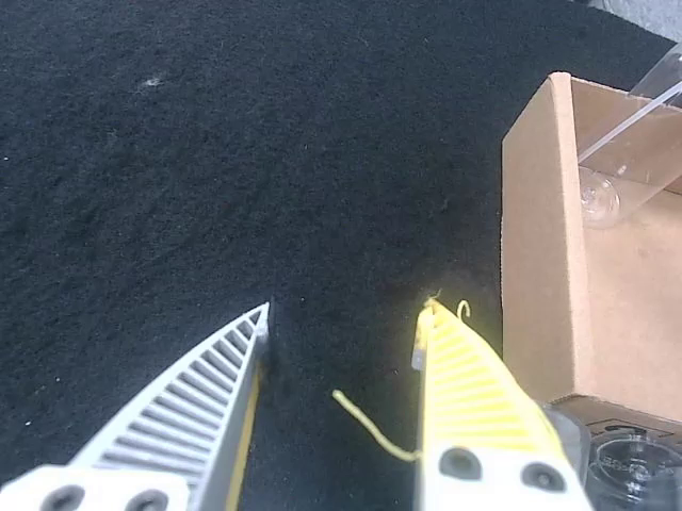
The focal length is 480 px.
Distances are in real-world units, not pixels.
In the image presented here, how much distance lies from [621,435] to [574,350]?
32 millimetres

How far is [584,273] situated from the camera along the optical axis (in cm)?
17.4

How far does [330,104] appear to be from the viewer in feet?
0.91

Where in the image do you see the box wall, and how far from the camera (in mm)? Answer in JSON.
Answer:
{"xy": [538, 246], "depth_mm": 202}

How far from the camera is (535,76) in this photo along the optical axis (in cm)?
32.0

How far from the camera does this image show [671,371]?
22.1 cm

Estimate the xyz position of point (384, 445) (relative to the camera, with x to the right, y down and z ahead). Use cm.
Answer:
(2.1, 7.5, 18.7)

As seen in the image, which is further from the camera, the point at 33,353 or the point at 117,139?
the point at 117,139

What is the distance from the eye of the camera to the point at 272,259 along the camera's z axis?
0.724ft

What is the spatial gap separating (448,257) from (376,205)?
4.4 cm

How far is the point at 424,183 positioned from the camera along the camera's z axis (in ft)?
0.84

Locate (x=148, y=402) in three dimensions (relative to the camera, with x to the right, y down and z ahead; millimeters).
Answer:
(-36, 31, 98)

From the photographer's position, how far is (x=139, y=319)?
0.20 metres

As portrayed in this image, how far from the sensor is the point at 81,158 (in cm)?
23.1

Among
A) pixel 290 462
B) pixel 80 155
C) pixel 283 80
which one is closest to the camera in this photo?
pixel 290 462

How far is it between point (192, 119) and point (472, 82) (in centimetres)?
17.4

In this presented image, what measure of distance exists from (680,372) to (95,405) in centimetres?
25.0

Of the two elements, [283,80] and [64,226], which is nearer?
[64,226]
